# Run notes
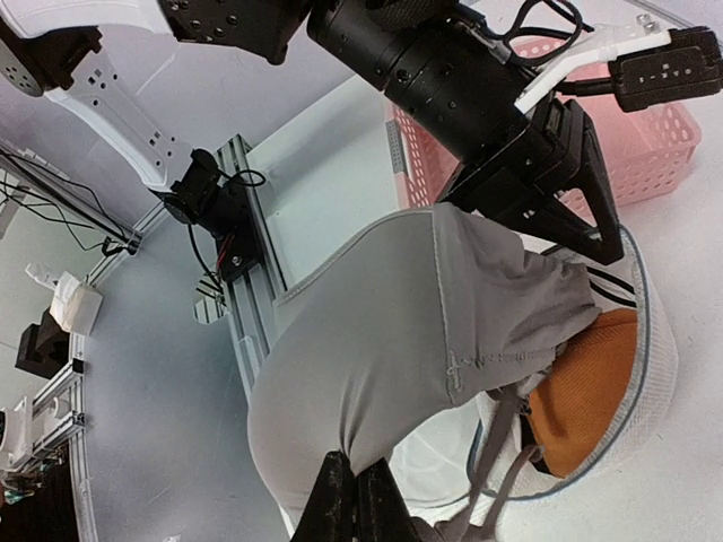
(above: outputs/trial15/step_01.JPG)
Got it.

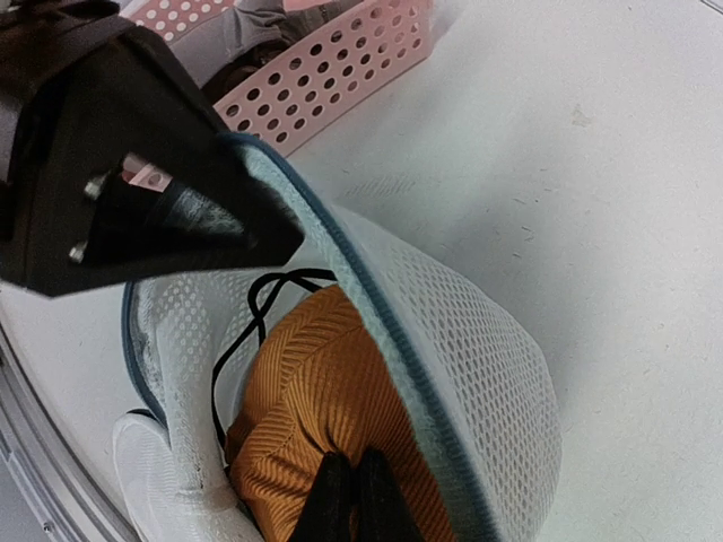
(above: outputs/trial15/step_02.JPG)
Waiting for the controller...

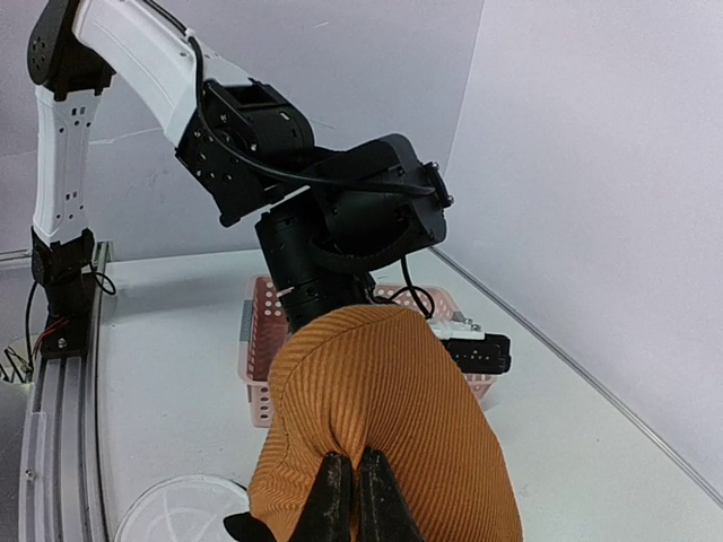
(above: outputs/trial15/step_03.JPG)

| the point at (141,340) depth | 48 cm |
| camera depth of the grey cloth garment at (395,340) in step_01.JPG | 10 cm |
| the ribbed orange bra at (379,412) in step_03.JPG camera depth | 9 cm |
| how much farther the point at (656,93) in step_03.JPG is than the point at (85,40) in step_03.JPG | 22 cm |
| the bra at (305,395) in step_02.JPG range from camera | 10 cm |
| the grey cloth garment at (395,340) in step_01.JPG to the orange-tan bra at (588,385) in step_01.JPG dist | 18 cm |
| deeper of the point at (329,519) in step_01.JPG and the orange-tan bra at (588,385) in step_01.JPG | The orange-tan bra at (588,385) in step_01.JPG |
